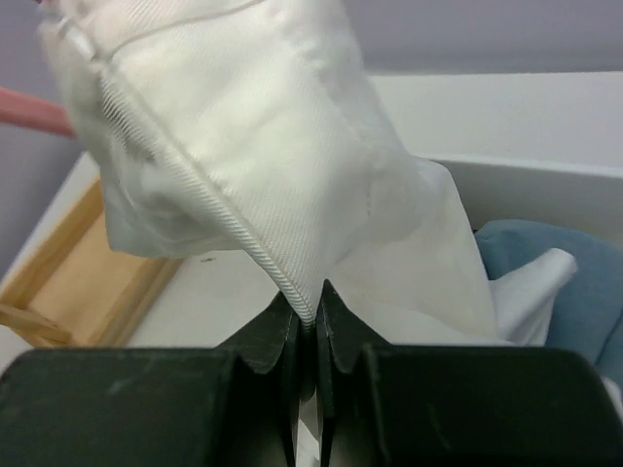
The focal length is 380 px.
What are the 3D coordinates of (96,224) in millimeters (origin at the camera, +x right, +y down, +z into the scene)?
(-389, -15, 696)

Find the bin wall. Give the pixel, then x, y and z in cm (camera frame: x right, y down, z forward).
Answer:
(527,185), at (21.7, -4.7, 37.9)

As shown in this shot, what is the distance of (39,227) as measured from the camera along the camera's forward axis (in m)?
0.748

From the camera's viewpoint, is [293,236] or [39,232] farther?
[39,232]

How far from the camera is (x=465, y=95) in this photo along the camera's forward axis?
0.643m

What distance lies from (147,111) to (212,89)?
0.074 ft

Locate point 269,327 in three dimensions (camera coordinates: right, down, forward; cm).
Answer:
(-1.0, 2.3, 9.3)

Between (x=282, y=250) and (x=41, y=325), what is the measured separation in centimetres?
59.2

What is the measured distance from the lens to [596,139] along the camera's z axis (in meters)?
0.546

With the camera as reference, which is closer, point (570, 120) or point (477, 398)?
point (477, 398)

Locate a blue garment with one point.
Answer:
(574, 281)

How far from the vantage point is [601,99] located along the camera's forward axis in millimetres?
577

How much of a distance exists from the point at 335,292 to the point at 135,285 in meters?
0.505

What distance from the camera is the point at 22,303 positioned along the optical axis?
25.00 inches

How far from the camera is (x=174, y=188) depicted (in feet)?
0.376

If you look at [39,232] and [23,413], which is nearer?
[23,413]

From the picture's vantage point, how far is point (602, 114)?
564 mm

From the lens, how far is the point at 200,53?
0.411 ft
